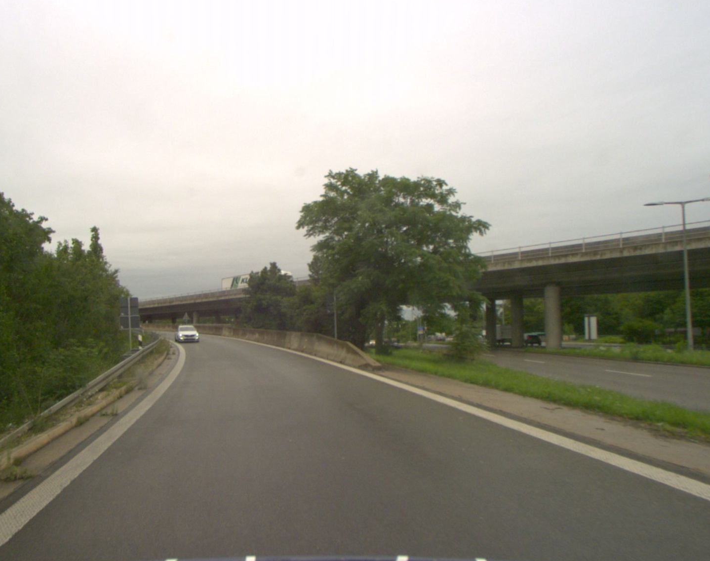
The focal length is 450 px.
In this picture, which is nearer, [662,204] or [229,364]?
[229,364]

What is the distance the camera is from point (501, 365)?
72.7 feet

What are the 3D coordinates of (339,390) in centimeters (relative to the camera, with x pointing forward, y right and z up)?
(1089, -46, -268)

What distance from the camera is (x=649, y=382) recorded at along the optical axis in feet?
56.6

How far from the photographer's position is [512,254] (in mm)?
45224

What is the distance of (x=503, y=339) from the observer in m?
75.4

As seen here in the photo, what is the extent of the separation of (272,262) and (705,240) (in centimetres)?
3108

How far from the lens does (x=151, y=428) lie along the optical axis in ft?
22.6

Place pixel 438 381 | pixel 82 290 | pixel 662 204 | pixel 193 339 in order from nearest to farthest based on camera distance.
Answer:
pixel 438 381 < pixel 82 290 < pixel 662 204 < pixel 193 339

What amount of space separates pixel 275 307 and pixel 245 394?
3163 cm

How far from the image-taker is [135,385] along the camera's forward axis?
10711 millimetres

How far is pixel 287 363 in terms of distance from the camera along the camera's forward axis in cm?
1784

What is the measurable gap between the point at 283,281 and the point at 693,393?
105 feet

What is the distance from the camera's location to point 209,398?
9.90 m

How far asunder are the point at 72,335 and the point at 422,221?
50.4ft

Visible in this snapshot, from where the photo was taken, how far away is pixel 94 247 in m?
21.4

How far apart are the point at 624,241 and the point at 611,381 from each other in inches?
947

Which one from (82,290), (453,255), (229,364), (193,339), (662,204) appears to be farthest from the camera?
(193,339)

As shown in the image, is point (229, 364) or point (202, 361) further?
point (202, 361)

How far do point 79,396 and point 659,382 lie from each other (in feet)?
58.3

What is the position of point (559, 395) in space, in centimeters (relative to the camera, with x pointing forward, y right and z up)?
(1156, 452, -273)

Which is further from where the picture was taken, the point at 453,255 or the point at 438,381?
the point at 453,255

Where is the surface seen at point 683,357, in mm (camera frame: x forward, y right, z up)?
(24360, 14449, -3738)
